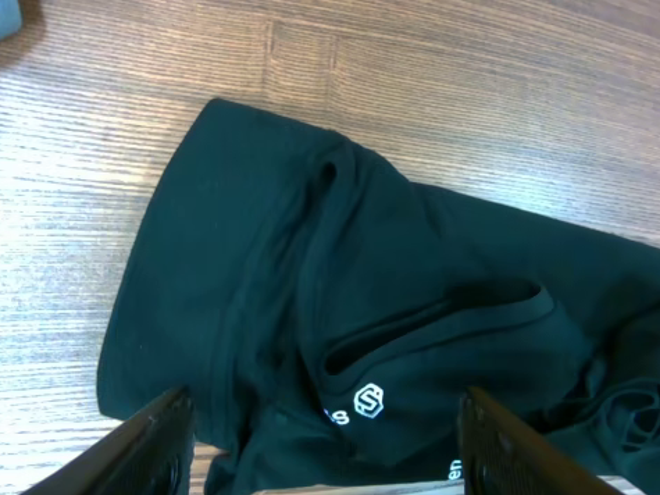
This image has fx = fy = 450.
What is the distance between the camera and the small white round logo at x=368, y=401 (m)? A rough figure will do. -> 0.24
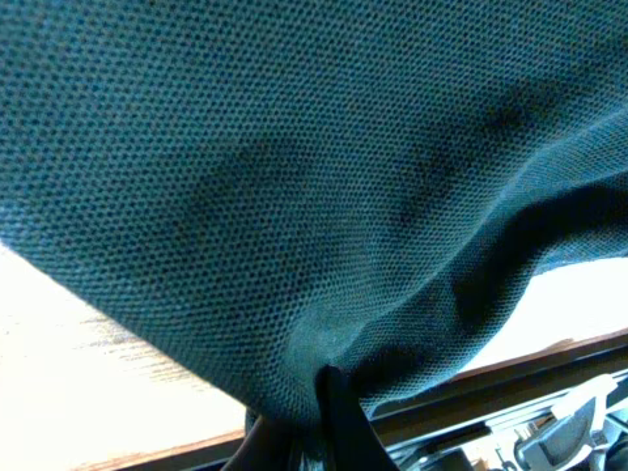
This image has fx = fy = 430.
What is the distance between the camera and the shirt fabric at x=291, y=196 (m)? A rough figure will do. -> 0.07
